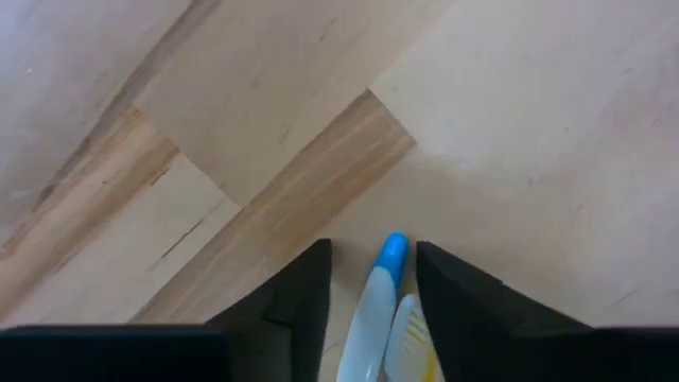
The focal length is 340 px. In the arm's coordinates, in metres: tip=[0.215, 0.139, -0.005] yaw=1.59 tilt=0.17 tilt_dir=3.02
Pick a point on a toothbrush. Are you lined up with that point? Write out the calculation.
Toothbrush: at (373, 314)
Where the gripper would land: (374, 253)
Error right in the picture: about -0.002 m
Error up in the picture: about -0.010 m
Picture right, in the arm's axes = (cos(yaw), sin(yaw)) = (cos(1.59), sin(1.59)) = (-0.019, 1.000)
Picture up, in the arm's axes = (-sin(yaw), cos(yaw)) = (-1.000, -0.019)
Move = error right * picture right + error up * picture up = -0.002 * (-0.019, 1.000) + (-0.010) * (-1.000, -0.019) = (0.010, -0.002) m
Goal = tip + move = (0.215, 0.139) + (0.010, -0.002) = (0.225, 0.137) m
Distance to move = sqrt(0.010^2 + (-0.002)^2) = 0.010 m
Lined up (within 0.02 m)? 0.010 < 0.02, so yes
